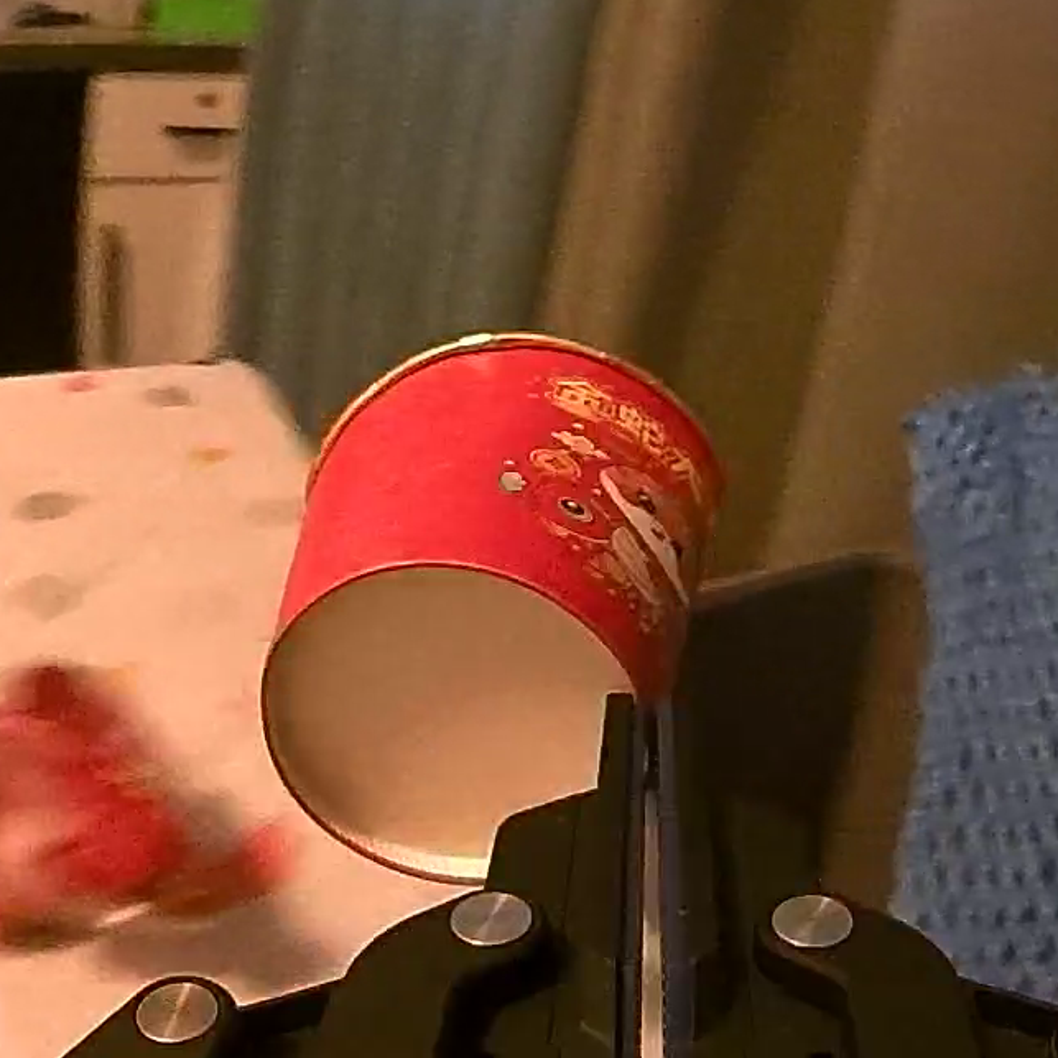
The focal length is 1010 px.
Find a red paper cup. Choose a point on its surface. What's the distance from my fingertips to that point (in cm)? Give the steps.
Where the fingertips would meet: at (648, 740), depth ≈ 13.1 cm
Red paper cup: at (512, 504), depth ≈ 13.5 cm
Forward = object depth − fingertip depth = 13.5 − 13.1 = 0.4 cm
Right of the fingertips ≈ -1.8 cm
Down from the fingertips ≈ -3.1 cm
Distance = √(forward² + right² + down²) = √(0.4² + (-1.8)² + (-3.1)²) = 3.6 cm
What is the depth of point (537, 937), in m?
0.08
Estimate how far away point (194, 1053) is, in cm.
6.1
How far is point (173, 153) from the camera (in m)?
1.19
